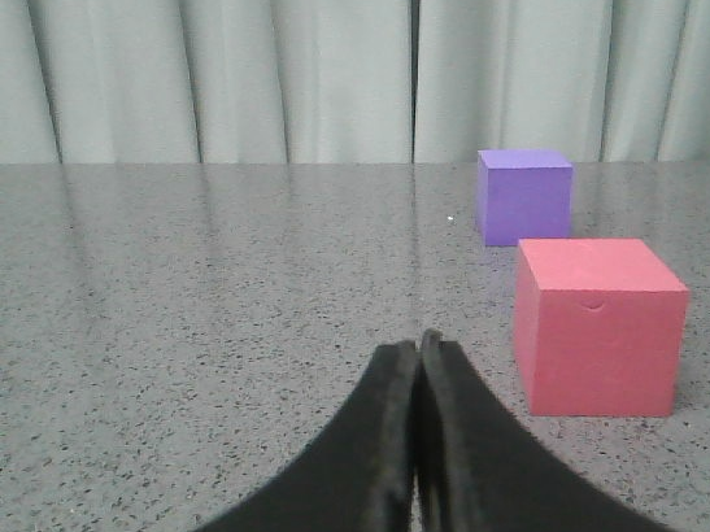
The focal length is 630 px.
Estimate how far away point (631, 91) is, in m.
0.692
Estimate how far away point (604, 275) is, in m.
0.267
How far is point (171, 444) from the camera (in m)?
0.259
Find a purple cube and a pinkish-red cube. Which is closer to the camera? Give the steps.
Purple cube: pixel (523, 200), depth ≈ 45.5 cm
Pinkish-red cube: pixel (601, 305), depth ≈ 25.7 cm
Comparison: 25.7 < 45.5
Answer: pinkish-red cube
